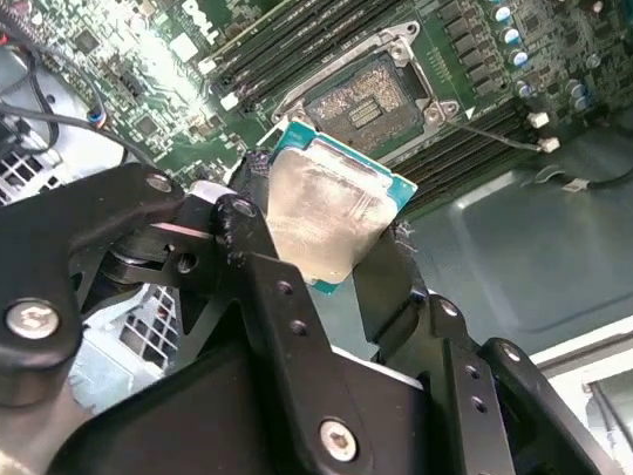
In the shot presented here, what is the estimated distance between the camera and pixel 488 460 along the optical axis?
0.07 metres

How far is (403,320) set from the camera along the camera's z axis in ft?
0.41

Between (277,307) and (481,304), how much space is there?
0.21m

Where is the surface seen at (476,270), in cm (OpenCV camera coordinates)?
(9.5, 2.0, 28.2)

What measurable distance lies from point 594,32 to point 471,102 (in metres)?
0.07

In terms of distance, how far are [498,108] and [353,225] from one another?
0.20 meters

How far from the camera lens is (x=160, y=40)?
10.57 inches

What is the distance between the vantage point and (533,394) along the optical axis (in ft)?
0.34

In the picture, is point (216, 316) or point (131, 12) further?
point (131, 12)

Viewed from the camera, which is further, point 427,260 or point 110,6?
point 427,260

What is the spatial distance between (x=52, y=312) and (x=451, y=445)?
2.47 inches

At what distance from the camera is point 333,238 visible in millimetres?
153

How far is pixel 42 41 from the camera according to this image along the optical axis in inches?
10.45

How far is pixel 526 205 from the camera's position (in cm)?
29.9

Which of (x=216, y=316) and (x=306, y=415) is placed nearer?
(x=306, y=415)

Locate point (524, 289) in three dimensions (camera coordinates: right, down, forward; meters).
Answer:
(0.111, 0.028, 0.254)

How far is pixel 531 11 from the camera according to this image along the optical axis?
268 millimetres
